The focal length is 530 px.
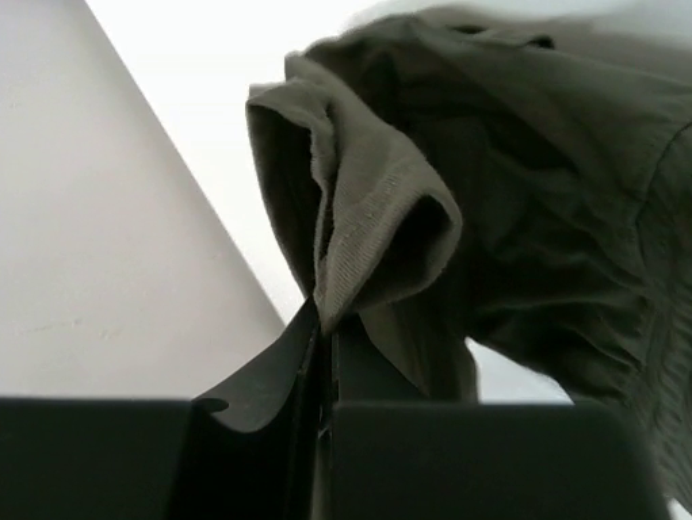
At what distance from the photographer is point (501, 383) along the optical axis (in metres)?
0.407

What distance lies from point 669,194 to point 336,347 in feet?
0.467

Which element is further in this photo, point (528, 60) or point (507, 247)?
point (507, 247)

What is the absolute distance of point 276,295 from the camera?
0.856 m

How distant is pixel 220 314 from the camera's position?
3.099ft

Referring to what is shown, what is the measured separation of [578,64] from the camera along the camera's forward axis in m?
0.189

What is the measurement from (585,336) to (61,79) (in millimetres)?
815

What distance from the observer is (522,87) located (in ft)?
0.666

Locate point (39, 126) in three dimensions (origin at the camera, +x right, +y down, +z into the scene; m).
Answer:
(-0.451, -0.197, 0.776)

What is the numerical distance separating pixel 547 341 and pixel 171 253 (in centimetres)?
73.5

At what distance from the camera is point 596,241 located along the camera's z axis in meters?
0.219

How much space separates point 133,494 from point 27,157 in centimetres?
88.5

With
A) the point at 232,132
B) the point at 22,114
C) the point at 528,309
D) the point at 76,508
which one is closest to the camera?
the point at 76,508

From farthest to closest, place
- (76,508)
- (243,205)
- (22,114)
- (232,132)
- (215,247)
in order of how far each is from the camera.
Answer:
(215,247) → (22,114) → (243,205) → (232,132) → (76,508)

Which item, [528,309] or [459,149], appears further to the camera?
[528,309]

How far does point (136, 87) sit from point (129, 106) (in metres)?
0.032

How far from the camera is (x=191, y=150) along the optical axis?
0.732m

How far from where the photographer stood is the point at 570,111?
194 millimetres

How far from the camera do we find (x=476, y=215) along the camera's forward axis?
0.817 ft

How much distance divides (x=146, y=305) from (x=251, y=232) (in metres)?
0.267

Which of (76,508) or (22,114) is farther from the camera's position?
(22,114)

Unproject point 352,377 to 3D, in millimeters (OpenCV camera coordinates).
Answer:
(1, 19, 87)

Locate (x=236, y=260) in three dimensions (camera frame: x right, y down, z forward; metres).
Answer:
(-0.195, 0.001, 0.947)
